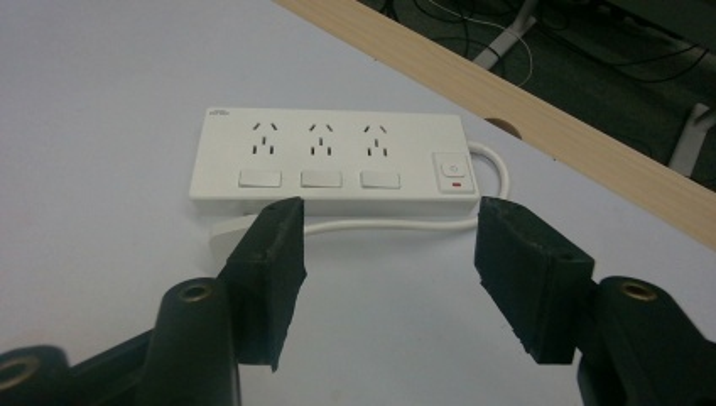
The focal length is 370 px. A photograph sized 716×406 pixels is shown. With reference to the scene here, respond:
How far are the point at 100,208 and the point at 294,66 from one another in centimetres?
21.4

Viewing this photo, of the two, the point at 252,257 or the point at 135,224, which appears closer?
the point at 252,257

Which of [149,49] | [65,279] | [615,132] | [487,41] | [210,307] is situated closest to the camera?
[210,307]

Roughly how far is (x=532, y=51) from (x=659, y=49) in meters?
0.627

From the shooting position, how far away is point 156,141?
30.5 centimetres

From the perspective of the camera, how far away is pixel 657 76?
152.7 centimetres

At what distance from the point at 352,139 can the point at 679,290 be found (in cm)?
28.2

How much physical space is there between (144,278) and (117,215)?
0.186ft

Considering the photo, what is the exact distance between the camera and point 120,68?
0.344 m

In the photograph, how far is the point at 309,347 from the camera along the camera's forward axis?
235 millimetres

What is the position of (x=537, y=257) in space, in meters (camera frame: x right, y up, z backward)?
(0.036, -0.011, -0.074)

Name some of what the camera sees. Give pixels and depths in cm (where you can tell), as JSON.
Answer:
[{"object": "strip", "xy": [333, 156], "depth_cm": 28.5}, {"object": "cord", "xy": [389, 225]}]

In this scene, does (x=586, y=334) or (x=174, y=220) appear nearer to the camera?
(x=586, y=334)

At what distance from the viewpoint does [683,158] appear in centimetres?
125.3

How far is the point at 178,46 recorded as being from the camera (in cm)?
36.6

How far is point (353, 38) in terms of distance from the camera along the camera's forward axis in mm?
437

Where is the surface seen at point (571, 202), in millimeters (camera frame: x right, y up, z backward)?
(185, 0, -316)

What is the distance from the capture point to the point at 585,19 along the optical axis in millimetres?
1708
